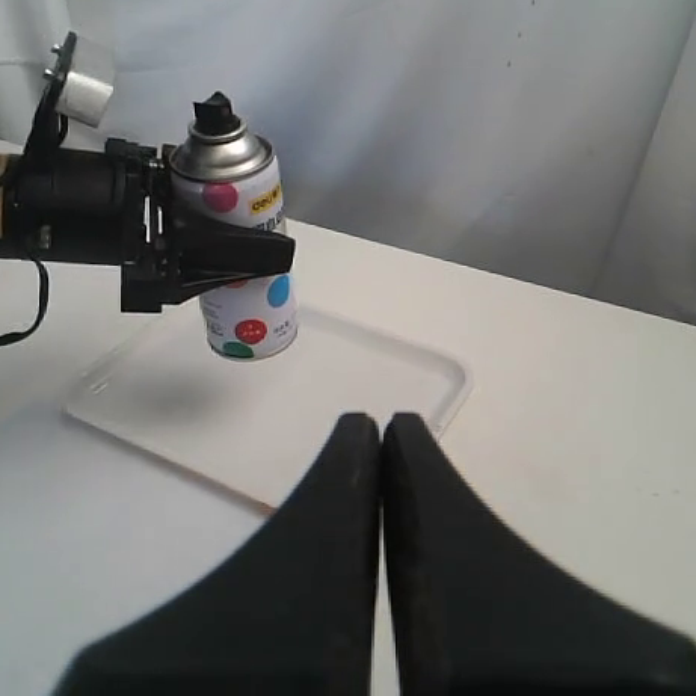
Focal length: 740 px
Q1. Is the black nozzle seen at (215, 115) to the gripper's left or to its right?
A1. left

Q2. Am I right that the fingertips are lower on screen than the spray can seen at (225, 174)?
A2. yes

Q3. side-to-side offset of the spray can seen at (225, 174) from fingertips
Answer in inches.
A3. left by 2.8 inches

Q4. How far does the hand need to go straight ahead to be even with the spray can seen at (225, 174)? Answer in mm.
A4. 271 millimetres

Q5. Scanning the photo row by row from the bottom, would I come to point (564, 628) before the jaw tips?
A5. yes

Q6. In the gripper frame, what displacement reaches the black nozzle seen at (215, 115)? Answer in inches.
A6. left by 3.0 inches, up by 1.2 inches, forward by 11.0 inches

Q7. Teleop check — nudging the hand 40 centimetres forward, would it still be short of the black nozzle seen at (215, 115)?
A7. no

